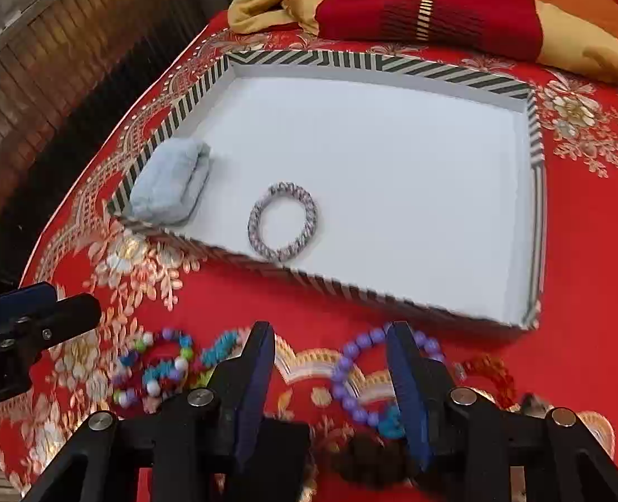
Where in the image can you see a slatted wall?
(60, 33)

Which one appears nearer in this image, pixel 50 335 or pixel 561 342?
pixel 50 335

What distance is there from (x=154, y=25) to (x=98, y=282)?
0.509 m

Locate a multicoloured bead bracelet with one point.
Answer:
[155,370]

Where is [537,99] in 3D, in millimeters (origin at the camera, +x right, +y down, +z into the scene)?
(236, -157, 273)

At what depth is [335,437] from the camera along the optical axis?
18.5cm

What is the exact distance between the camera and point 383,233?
0.782ft

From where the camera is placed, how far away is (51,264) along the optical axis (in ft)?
0.999

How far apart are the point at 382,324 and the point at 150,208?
0.639 feet

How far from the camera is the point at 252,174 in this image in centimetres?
28.8

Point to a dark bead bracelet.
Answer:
(369, 459)

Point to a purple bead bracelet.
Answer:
[366, 379]

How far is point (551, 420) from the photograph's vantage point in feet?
0.203

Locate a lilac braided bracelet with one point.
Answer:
[283,221]

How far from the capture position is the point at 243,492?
6.02 inches

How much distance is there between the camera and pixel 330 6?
349 mm

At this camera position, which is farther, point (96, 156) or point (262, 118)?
point (96, 156)

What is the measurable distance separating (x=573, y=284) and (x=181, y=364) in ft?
0.906

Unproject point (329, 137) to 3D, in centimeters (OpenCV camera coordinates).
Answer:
(1.7, -10.0, 29.1)

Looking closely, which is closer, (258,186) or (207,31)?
(258,186)

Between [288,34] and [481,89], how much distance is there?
0.279 m

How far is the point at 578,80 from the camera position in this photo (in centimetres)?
27.7

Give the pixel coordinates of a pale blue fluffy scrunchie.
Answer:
(171, 184)
